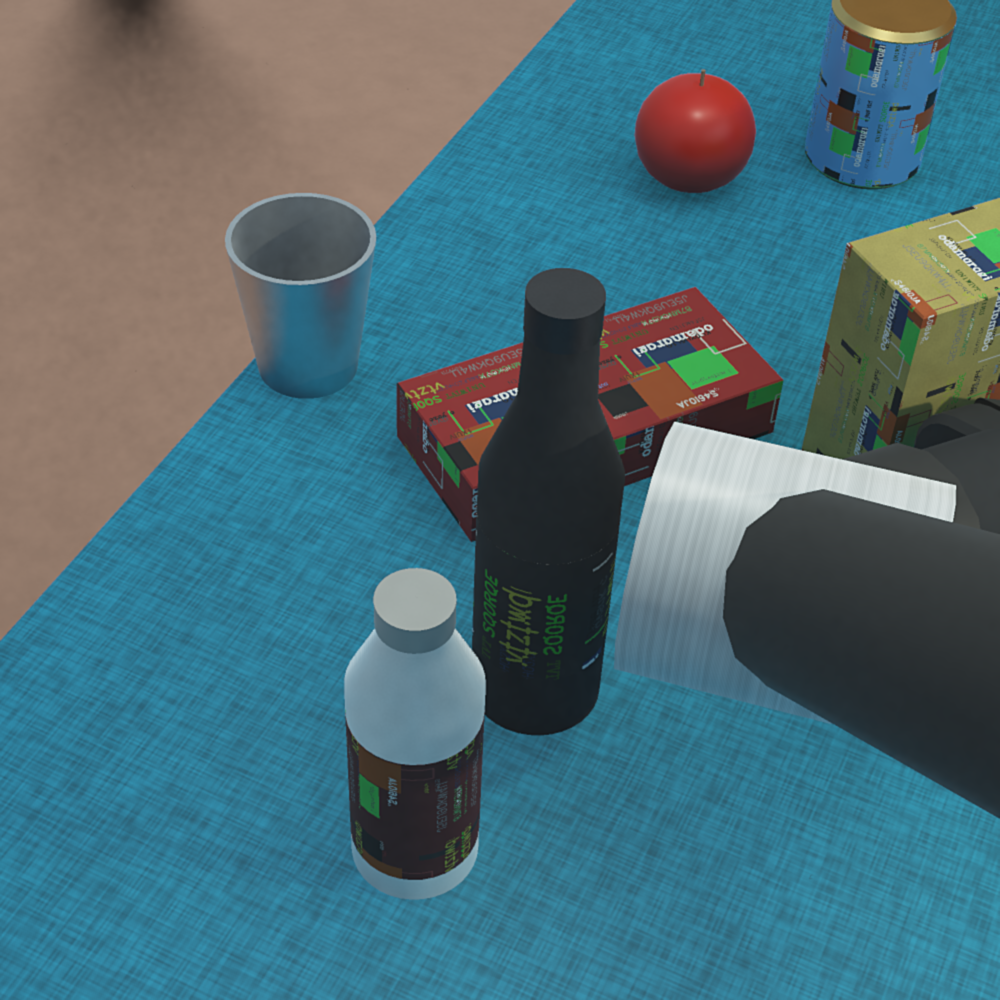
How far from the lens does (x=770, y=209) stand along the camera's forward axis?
1076 millimetres

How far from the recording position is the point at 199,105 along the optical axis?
2.751 meters

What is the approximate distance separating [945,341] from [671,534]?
8.09 inches

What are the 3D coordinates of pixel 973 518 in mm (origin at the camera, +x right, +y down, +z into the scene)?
(185, 7, 684)

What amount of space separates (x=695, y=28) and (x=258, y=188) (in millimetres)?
1473

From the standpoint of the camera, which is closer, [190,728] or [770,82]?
[190,728]

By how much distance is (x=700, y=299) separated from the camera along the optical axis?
951 millimetres

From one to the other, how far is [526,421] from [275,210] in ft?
0.996

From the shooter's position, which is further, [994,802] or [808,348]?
[808,348]

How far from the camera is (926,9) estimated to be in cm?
103.6

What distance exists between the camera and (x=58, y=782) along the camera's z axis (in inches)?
30.06

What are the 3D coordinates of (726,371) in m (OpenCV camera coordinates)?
(0.118, -0.067, 0.910)

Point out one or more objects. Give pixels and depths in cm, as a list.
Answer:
- bottle (548, 519): 69.1 cm
- can (878, 89): 104.0 cm

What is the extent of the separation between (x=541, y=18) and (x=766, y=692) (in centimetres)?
247.6

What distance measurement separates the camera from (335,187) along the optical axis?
261.1 cm

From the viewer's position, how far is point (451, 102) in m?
2.781

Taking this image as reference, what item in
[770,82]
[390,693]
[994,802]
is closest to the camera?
[994,802]

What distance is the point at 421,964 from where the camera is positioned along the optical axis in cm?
70.8
